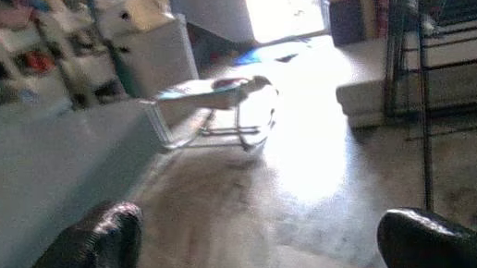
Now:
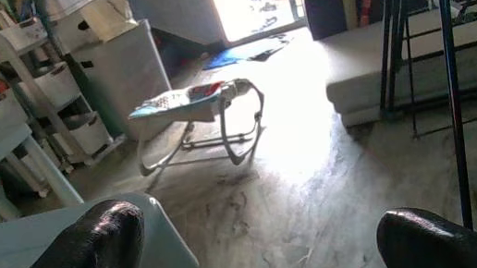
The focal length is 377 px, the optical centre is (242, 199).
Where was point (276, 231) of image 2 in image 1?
[272, 210]
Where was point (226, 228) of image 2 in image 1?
[228, 204]
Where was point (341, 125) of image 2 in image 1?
[347, 126]
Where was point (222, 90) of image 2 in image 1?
[241, 83]
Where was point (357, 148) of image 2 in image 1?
[357, 147]
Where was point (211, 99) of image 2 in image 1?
[229, 90]
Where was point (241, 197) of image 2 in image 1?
[247, 180]
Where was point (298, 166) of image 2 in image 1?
[301, 158]
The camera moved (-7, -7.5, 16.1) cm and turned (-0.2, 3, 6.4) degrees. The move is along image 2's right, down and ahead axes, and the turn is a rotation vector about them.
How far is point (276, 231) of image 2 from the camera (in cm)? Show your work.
Match in image 1: (272, 210)
Lens distortion: small
Corrected for the turn = (272, 210) rotated by (0.2, -3, -6.4) degrees = (253, 206)
Parallax in y = 206 − 231 = -25 px
Pixels from centre = 206 − 199 = 7 px
Depth = (focal length × move down − pixels from centre × move ahead) ÷ parallax = (377 × (-7.5) − 7 × 16.1) ÷ (-25) = (-2827.5 − 112.7) ÷ (-25) = -2940.2 ÷ (-25) = 117.6 cm
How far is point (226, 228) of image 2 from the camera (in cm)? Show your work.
Match in image 1: (228, 204)
Lens distortion: small
Corrected for the turn = (228, 204) rotated by (0.2, -3, -6.4) degrees = (209, 205)
Parallax in y = 205 − 228 = -23 px
Pixels from centre = 205 − 199 = 6 px
Depth = (focal length × move down − pixels from centre × move ahead) ÷ parallax = (377 × (-7.5) − 6 × 16.1) ÷ (-23) = (-2827.5 − 96.6) ÷ (-23) = -2924.1 ÷ (-23) = 127.1 cm
